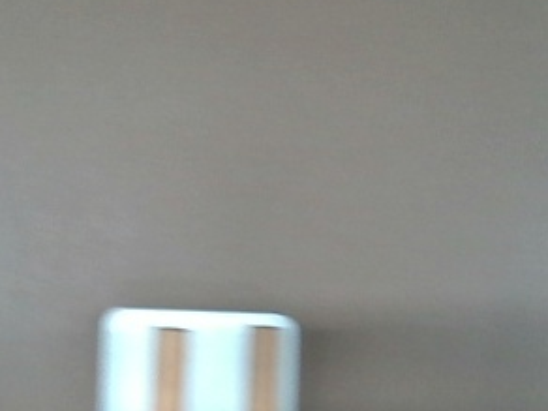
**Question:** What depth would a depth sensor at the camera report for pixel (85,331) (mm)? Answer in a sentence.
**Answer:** Pixel (85,331) has a depth from the camera of 404 mm.

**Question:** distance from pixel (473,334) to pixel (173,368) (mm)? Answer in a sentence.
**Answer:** Measured in 3D, the distance from pixel (473,334) to pixel (173,368) is 223 mm.

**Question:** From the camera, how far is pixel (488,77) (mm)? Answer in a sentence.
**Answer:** Pixel (488,77) lies at roughly 458 mm from the camera.

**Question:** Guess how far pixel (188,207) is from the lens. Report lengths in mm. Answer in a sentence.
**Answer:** The camera sees pixel (188,207) at a depth of 422 mm.

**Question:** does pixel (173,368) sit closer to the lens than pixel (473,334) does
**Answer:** yes

